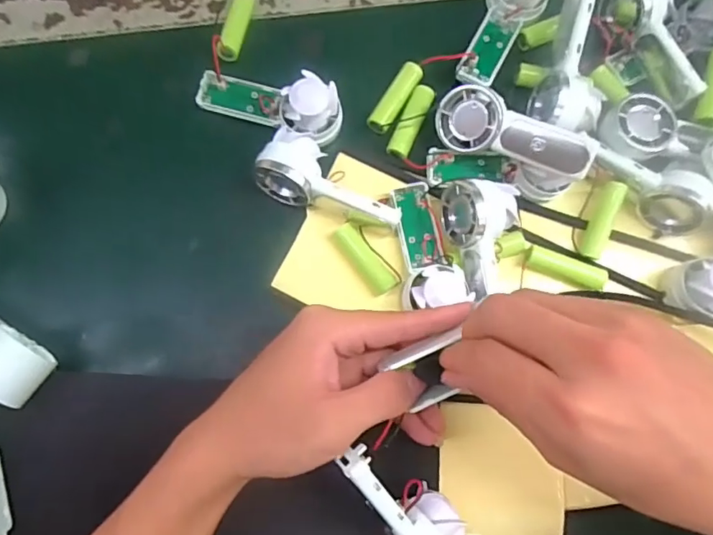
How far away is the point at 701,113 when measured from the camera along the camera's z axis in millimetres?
340

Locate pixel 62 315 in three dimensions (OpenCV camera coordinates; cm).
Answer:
(-18.2, 3.0, 31.4)

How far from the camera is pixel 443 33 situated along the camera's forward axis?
0.37 m

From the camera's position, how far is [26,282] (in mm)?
318

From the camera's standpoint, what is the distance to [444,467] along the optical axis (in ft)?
1.01

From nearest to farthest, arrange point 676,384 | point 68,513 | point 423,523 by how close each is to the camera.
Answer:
point 676,384, point 423,523, point 68,513

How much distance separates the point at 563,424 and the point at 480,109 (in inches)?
7.94

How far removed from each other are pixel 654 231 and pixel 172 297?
1.042 feet

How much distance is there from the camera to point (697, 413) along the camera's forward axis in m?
0.19

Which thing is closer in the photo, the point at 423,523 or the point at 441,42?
the point at 423,523

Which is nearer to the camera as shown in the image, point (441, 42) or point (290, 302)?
point (290, 302)

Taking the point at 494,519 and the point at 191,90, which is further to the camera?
the point at 191,90

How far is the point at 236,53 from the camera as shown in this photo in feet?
1.13

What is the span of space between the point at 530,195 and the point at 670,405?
0.18 m

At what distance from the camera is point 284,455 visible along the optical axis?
0.741ft

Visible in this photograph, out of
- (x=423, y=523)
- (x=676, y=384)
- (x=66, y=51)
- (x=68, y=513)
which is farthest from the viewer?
(x=66, y=51)

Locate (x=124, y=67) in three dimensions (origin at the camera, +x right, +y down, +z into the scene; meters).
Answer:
(-0.153, -0.131, 0.340)

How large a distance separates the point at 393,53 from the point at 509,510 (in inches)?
12.01

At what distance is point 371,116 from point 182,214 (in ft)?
0.46

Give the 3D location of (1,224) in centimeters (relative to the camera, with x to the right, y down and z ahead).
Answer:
(-22.5, -2.7, 32.2)

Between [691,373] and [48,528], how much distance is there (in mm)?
341

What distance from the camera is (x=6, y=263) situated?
0.32 meters

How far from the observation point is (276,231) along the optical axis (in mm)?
330
